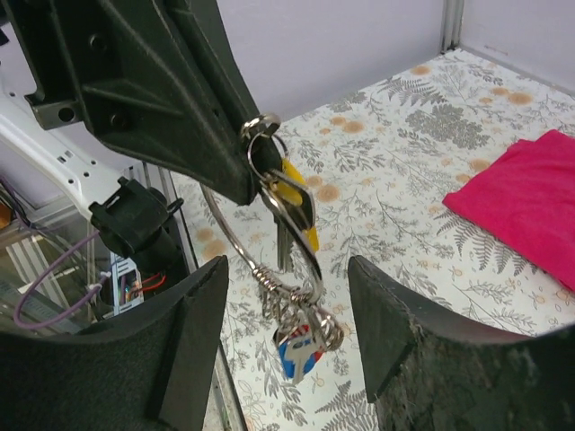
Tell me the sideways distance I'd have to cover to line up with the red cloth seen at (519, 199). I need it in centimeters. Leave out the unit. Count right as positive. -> +31
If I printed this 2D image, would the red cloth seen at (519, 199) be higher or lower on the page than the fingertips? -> higher
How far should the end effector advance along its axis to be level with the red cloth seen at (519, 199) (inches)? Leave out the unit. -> 9
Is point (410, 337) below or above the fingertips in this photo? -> below
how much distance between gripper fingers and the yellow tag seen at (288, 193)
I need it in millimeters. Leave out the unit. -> 37
